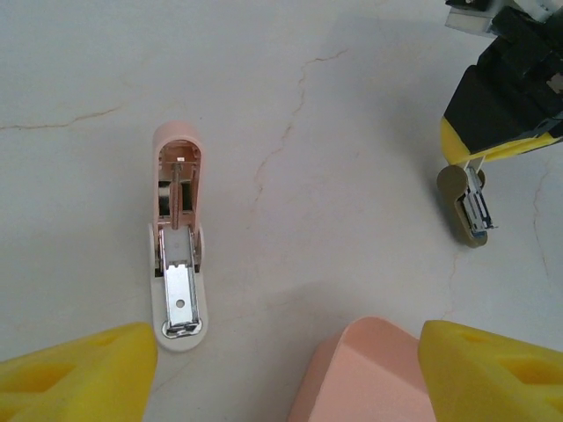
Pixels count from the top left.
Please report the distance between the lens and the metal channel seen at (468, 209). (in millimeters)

About 264mm

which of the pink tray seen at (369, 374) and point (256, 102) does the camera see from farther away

Point (256, 102)

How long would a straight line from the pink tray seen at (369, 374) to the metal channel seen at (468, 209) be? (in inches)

About 5.8in

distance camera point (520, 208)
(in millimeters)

About 330mm

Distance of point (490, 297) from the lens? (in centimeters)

About 26.6cm

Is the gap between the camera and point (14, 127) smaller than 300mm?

Yes

